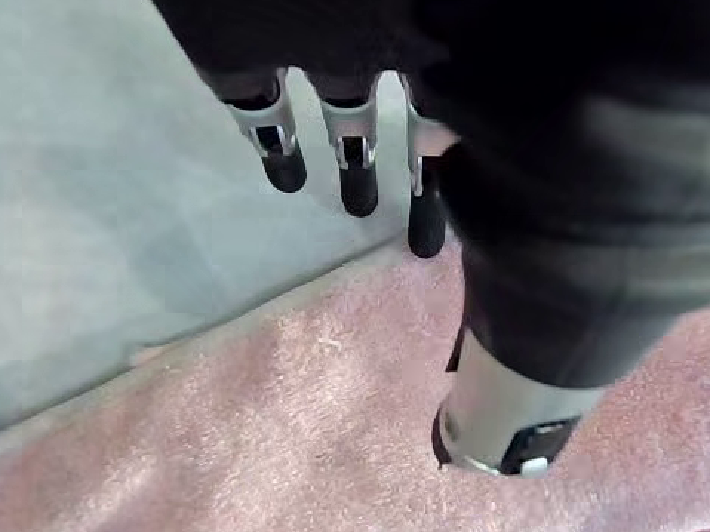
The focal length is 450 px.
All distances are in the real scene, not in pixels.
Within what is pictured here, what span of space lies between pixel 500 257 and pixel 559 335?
0.059 feet

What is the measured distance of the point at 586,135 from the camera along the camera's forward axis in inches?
1.99

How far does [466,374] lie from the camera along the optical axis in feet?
0.29

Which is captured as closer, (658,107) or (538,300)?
(658,107)

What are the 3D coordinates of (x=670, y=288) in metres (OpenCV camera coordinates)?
(0.046, 0.003, 0.060)

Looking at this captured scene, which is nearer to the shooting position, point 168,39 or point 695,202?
point 695,202

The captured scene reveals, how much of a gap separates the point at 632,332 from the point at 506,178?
0.115 feet

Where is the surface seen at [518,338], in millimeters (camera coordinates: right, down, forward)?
(28, 12, 74)

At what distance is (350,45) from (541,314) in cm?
5.3

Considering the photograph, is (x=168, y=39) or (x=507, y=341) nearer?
(x=507, y=341)

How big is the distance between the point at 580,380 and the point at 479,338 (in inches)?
0.76

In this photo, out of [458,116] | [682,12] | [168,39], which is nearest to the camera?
[682,12]

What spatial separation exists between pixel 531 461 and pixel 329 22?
9.2 cm

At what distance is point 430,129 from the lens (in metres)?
0.12

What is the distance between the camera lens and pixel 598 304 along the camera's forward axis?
2.62 inches

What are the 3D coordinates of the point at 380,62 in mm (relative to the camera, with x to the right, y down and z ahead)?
(4, -34, 75)

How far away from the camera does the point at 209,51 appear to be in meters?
0.08

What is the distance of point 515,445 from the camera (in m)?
0.09

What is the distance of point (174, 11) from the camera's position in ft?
0.24

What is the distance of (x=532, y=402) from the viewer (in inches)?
3.05

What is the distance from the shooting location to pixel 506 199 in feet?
0.20

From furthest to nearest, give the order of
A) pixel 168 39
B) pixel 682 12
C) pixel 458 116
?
pixel 168 39 > pixel 458 116 > pixel 682 12

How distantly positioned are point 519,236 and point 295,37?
0.05m
